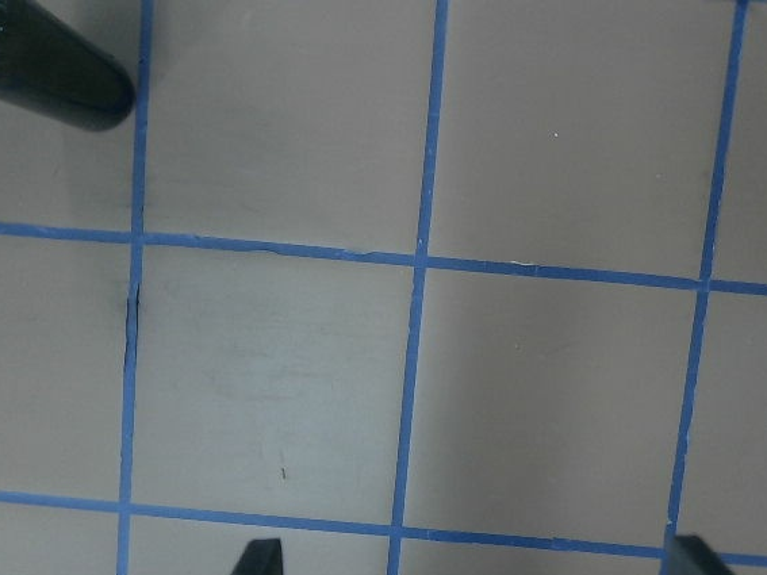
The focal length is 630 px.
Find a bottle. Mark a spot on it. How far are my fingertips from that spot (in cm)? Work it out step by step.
Where the fingertips would meet: at (470, 551), depth: about 16.0 cm
Bottle: at (54, 75), depth: about 41.2 cm
Ahead = object depth - fingertip depth = 41.2 - 16.0 = 25.2 cm
Right of the fingertips: about -25.6 cm
Down from the fingertips: about -22.3 cm
Straight-line distance = sqrt(ahead^2 + right^2 + down^2) = sqrt(25.2^2 + (-25.6)^2 + (-22.3)^2) = 42.3 cm
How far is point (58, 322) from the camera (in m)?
0.54
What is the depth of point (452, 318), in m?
0.53
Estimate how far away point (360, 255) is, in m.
0.53
